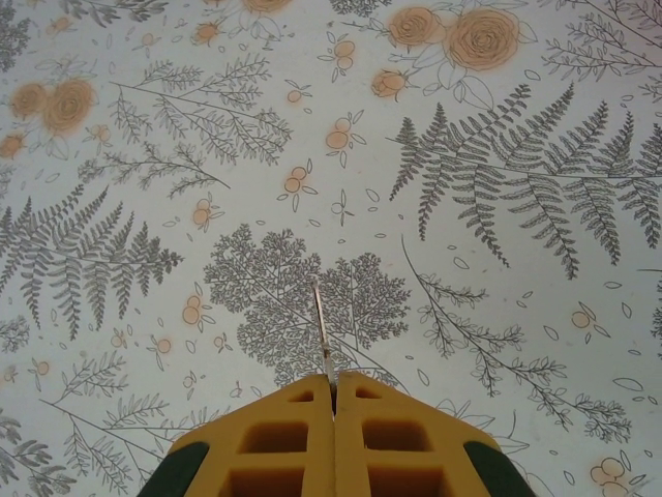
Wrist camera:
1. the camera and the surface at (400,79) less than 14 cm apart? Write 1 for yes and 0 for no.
0
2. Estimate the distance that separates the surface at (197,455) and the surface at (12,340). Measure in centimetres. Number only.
28.4
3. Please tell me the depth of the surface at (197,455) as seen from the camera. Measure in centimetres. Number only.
6.1
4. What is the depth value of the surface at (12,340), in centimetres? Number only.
26.8
